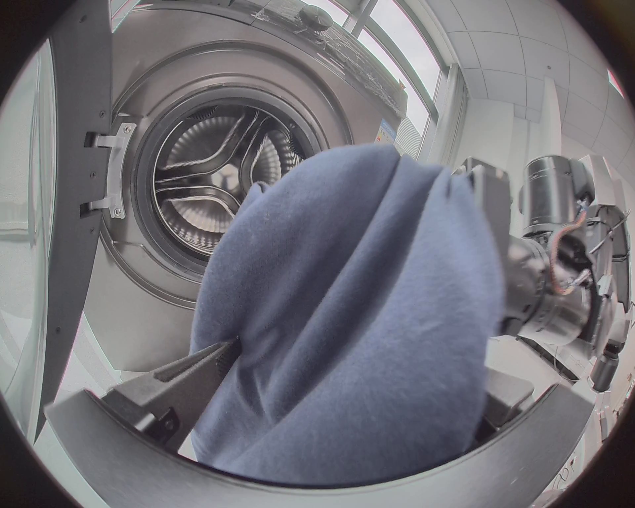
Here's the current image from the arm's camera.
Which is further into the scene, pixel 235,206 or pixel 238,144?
pixel 235,206
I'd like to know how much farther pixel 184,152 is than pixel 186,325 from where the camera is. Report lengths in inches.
roughly 3.5 inches
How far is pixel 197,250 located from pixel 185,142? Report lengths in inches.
roughly 13.3 inches
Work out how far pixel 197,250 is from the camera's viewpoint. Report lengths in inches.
roughly 11.7 inches
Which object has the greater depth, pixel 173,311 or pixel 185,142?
pixel 185,142
